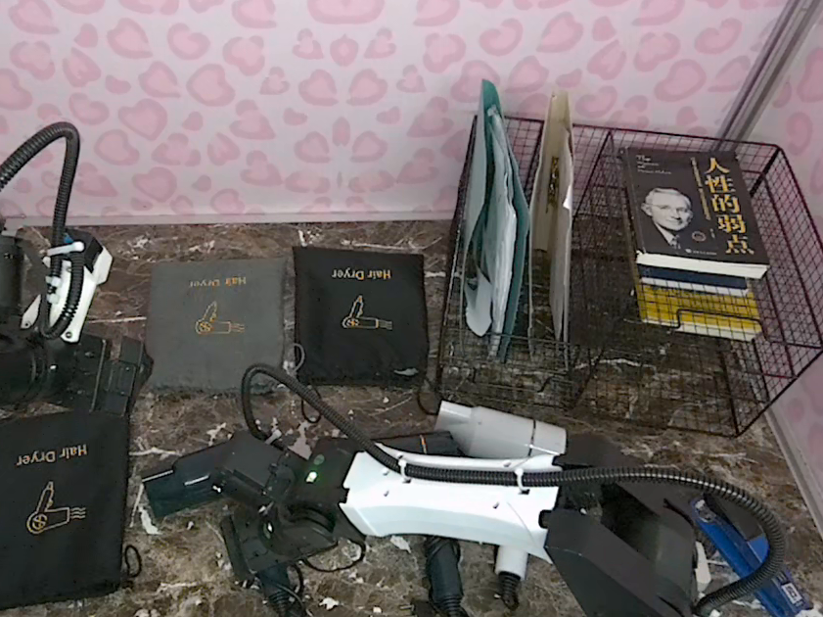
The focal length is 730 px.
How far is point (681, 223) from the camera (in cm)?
91.5
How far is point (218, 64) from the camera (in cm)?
105.9
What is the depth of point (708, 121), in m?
1.14
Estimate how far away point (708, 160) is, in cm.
98.3
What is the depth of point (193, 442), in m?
0.98
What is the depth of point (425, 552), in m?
0.85
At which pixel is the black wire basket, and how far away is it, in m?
(709, 250), 0.883 m
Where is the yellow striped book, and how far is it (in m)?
(662, 292), 0.984 m
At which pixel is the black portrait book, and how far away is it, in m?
(693, 211), 0.933 m
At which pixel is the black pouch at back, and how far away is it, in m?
(358, 314), 1.105 m
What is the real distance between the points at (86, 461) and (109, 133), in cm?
50.1
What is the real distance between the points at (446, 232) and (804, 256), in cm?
50.5
